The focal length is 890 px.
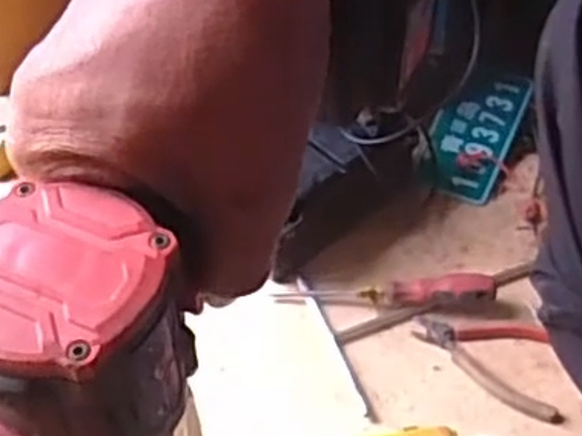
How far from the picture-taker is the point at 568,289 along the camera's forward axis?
0.482 meters

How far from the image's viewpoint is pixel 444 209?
98.9cm

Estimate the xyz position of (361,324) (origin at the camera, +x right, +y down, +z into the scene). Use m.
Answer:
(0.070, 0.105, 0.880)

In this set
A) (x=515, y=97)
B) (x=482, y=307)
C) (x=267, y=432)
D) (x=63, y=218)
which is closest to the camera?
(x=63, y=218)

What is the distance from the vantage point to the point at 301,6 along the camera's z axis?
23.3 cm

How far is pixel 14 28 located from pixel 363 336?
54.2 cm

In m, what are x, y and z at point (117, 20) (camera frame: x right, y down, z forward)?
(-0.046, -0.052, 0.234)

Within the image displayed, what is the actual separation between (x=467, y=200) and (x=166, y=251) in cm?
79.8

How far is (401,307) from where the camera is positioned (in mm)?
888

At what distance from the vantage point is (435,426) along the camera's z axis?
2.645 ft

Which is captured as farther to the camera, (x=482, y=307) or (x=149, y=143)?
(x=482, y=307)

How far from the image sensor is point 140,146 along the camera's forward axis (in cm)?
23.7

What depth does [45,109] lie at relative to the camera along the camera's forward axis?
246 mm

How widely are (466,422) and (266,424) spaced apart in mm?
182

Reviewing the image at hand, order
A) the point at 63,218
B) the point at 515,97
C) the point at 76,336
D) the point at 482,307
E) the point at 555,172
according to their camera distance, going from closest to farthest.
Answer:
1. the point at 76,336
2. the point at 63,218
3. the point at 555,172
4. the point at 482,307
5. the point at 515,97

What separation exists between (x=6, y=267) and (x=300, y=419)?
61.3 centimetres

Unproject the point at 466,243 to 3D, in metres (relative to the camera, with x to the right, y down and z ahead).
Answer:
(0.187, 0.027, 0.944)

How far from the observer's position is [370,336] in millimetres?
872

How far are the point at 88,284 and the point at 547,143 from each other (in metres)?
0.327

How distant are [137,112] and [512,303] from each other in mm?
721

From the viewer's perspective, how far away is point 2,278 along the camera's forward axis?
22.6 cm

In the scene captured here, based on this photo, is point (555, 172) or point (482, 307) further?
point (482, 307)

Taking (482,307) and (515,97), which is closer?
(482,307)
